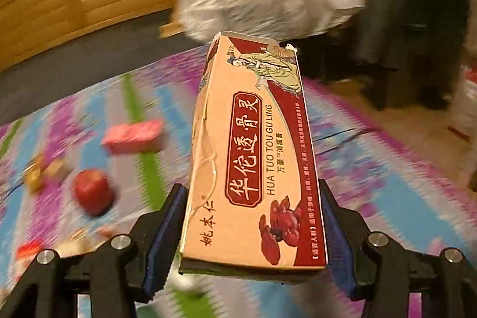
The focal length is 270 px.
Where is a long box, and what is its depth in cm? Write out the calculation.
Pixel: (255, 150)
Opposite edges: (192, 151), (314, 160)
Apparent size = sqrt((314 - 192)**2 + (160 - 151)**2) = 122 px
True size ~ 5.0 cm
Distance from the camera = focal length * true size / apparent size = 270 * 5.0 / 122 = 11.1 cm
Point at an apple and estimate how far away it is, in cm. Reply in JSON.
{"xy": [93, 190], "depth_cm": 37.3}
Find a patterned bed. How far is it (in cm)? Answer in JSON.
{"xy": [402, 176], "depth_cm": 38.1}
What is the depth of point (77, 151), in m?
0.54
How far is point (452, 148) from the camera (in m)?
1.13
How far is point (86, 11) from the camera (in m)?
1.40
